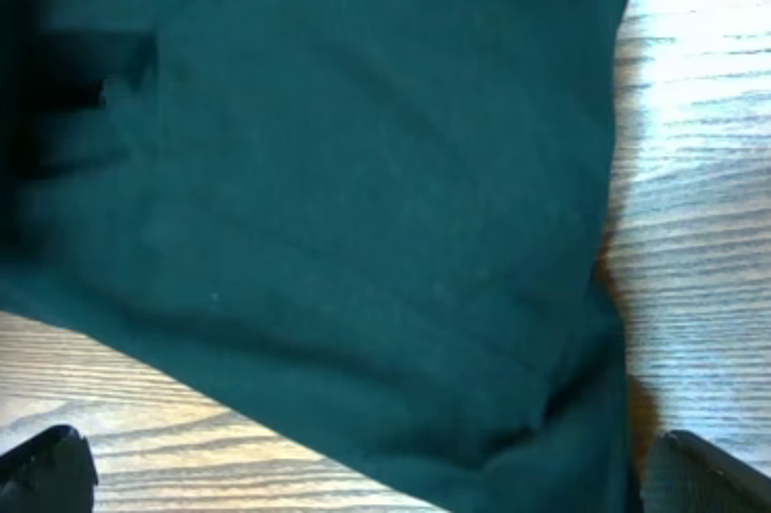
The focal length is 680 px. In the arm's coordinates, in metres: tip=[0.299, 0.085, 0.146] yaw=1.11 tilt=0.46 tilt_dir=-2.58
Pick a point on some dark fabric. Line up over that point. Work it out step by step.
Dark fabric: pixel (236, 65)
Going straight down, the gripper lands at: (541, 241)
Offset right in the image ≈ -0.122 m
Offset up in the image ≈ 0.060 m
Image right, in the arm's axes = (cos(yaw), sin(yaw)) = (cos(1.11), sin(1.11)) = (0.445, 0.896)
Image up, in the arm's axes = (-sin(yaw), cos(yaw)) = (-0.896, 0.445)
Move = offset right × image right + offset up × image up = -0.122 × (0.445, 0.896) + 0.060 × (-0.896, 0.445) = (-0.108, -0.083) m
Goal = tip + move = (0.299, 0.085) + (-0.108, -0.083) = (0.191, 0.002) m
Length of the move = √((-0.108)² + (-0.083)²) = 0.136 m
Already lined up (within 0.02 m)? 0.136 ≥ 0.02, so no
